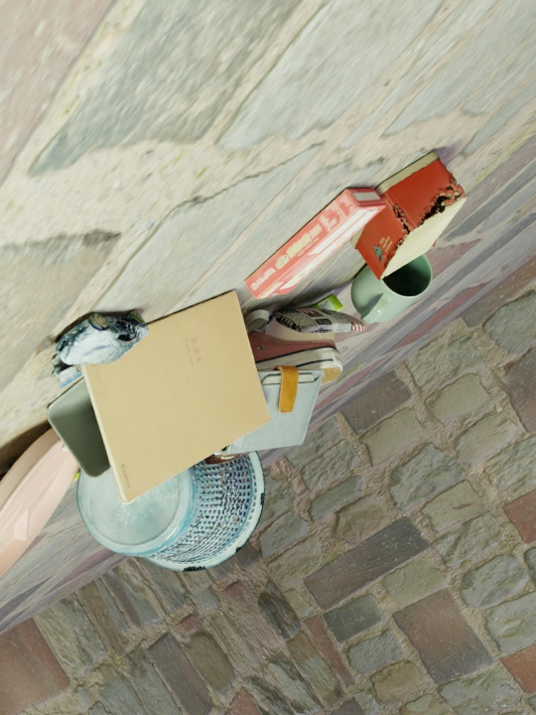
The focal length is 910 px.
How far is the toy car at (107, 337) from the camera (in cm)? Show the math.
Opposite edges: (55, 342), (148, 332)
Actual size ≈ 8.1 cm
Apparent size = √((148 − 55)² + (342 − 332)²) = 94 px
Depth = focal length × actual size ÷ apparent size = 910 × 8.1 ÷ 94 = 78.4 cm
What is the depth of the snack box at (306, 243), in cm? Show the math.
Opposite edges: (253, 298), (375, 189)
Actual size ≈ 17.1 cm
Apparent size = √((375 − 253)² + (298 − 189)²) = 164 px
Depth = focal length × actual size ÷ apparent size = 910 × 17.1 ÷ 164 = 94.9 cm
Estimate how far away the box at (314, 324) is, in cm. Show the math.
Opposite edges: (264, 325), (366, 326)
Actual size ≈ 13.7 cm
Apparent size = √((366 − 264)² + (326 − 325)²) = 102 px
Depth = focal length × actual size ÷ apparent size = 910 × 13.7 ÷ 102 = 122.2 cm
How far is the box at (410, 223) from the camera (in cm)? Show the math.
Opposite edges: (358, 251), (455, 179)
Actual size ≈ 13.7 cm
Apparent size = √((455 − 358)² + (251 − 179)²) = 121 px
Depth = focal length × actual size ÷ apparent size = 910 × 13.7 ÷ 121 = 103.0 cm
